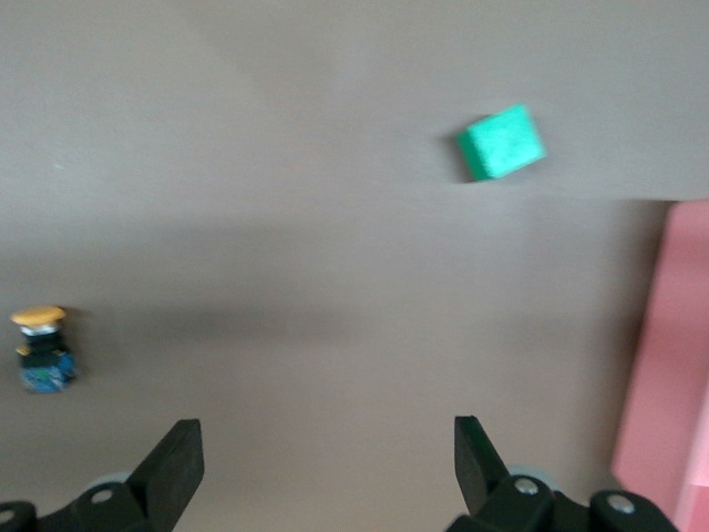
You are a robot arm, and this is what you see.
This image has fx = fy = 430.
What's the depth of the surface at 98,507 in this frame? Roughly is fine. Tell me briefly.
Answer:
Roughly 10 cm from the viewpoint.
Which one is less deep in the scene, the surface at 29,197 or the surface at 554,504? Tell me briefly.
Answer:
Closer: the surface at 554,504
Estimate the distance between the camera and the surface at 478,58. Roughly is fine. Answer in a sentence.
Answer:
It's about 39 cm away.
